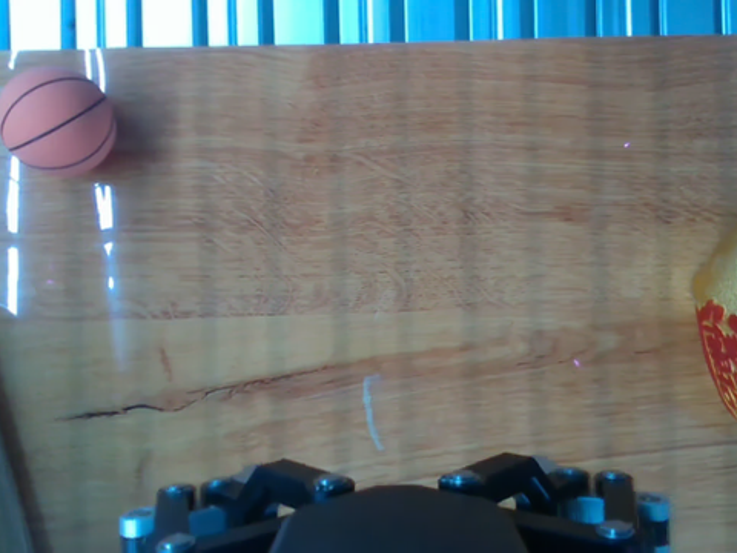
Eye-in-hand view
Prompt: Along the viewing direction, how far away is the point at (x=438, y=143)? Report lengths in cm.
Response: 42.5 cm.

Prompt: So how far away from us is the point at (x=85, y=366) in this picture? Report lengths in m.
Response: 0.434 m.

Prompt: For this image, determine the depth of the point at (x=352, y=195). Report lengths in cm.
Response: 42.7 cm.

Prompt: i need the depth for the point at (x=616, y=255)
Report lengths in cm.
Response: 42.2 cm.

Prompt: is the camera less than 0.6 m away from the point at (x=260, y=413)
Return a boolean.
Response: True

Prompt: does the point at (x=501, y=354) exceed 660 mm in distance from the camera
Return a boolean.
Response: False

